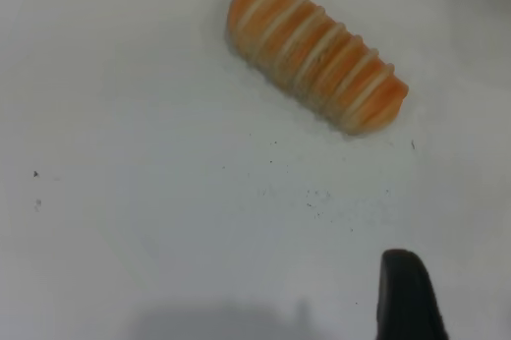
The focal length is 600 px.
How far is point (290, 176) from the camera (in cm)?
43.7
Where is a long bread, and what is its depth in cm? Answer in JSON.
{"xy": [316, 56], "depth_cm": 41.6}
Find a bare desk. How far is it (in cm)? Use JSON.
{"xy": [119, 110], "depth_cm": 43.6}
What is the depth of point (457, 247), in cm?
43.7
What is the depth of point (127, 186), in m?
0.42
